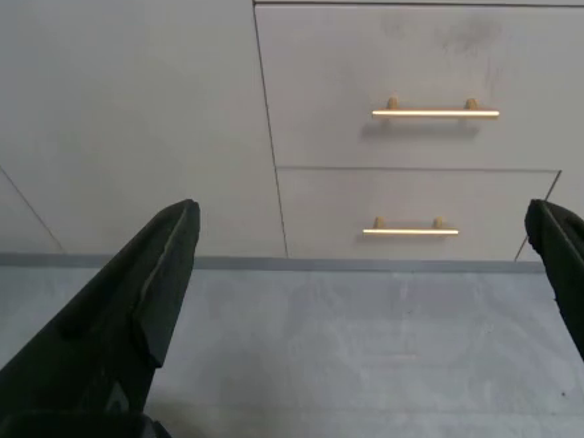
camera to the slim gold bar handle at pixel x=434, y=112 distance pls
(a) 53 cm
(b) 33 cm
(c) 83 cm
(a)
Which is at less depth: the spot at pixel x=551, y=320 or the spot at pixel x=104, y=90?
(a) the spot at pixel x=551, y=320
(b) the spot at pixel x=104, y=90
(b)
What's the depth of the spot at pixel x=242, y=347 in this frame?
(a) 23 cm
(b) 41 cm
(c) 134 cm
(d) 74 cm
(d)
So is the spot at pixel x=473, y=373 further from the camera than 40 cm, would you say?
(a) Yes
(b) No
(a)
If I'm looking through this camera, how far away is the spot at pixel x=514, y=82?
(a) 31 cm
(b) 50 cm
(b)
